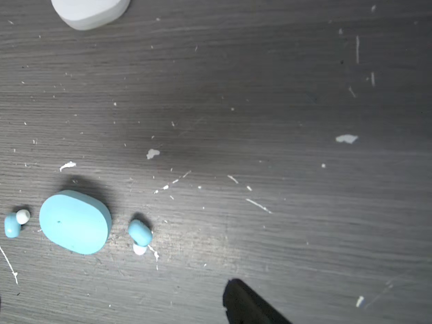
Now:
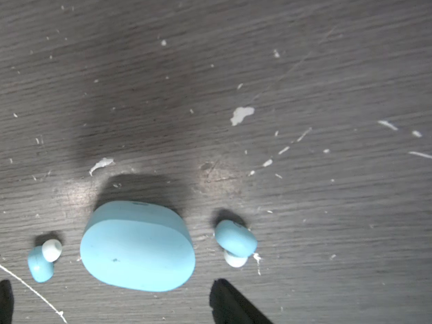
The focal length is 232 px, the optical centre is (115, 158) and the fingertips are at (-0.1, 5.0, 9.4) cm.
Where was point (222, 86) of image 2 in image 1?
[143, 134]
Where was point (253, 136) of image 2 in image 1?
[158, 168]
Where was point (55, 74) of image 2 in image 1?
[53, 106]
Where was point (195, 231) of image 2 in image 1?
[118, 225]
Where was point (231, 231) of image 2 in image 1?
[137, 227]
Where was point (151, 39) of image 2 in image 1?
[109, 100]
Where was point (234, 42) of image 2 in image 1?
[151, 113]
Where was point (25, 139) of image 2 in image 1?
[26, 139]
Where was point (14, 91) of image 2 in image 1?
[28, 109]
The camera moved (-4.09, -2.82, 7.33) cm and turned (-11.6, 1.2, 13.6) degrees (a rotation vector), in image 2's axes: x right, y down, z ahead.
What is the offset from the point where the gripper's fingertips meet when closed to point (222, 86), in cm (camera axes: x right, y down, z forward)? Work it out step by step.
In image 1: (143, 134)
Lens distortion: small
With the camera's turn undone = (143, 134) rotated by (11.6, -1.2, -13.6) degrees = (127, 80)
Disparity in x = 127 - 222 = -95 px
Pixels from centre = 127 - 115 = 12 px
Depth = (focal length · move right - pixels from centre · move ahead) / disparity = (232 · (-4.09) - 12 · 7.33) / (-95) = (-948.88 - 87.96) / (-95) = -1036.84 / (-95) = 10.9 cm
Right of the camera ≈ 5.0 cm
Down from the camera ≈ -3.2 cm
From the fingertips = (right, down, depth) - fingertips = (5.0, -3.2, 10.9) - (-0.1, 5.0, 9.4) = (5.1, -8.2, 1.5) cm
If I closed now, would that point be between the fingertips? no
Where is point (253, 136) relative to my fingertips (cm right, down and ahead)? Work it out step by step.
In image 1: (158, 168)
Lens distortion: small
With the camera's turn undone = (158, 168) rotated by (11.6, -1.2, -13.6) degrees = (149, 111)
Disparity in x = 149 - 253 = -104 px
Pixels from centre = 149 - 115 = 34 px
Depth = (focal length · move right - pixels from centre · move ahead) / disparity = (232 · (-4.09) - 34 · 7.33) / (-104) = (-948.88 - 249.22) / (-104) = -1198.1 / (-104) = 11.5 cm
Right of the camera = (x - centre x) · depth / focal length = (253 - 115) · 11.5 / 232 = 6.8 cm
Down from the camera = (y - centre y) · depth / focal length = (136 - 158) · 11.5 / 232 = -1.1 cm
From the fingertips = (right, down, depth) - fingertips = (6.8, -1.1, 11.5) - (-0.1, 5.0, 9.4) = (6.9, -6.1, 2.1) cm
If I closed now, would that point be between the fingertips? no
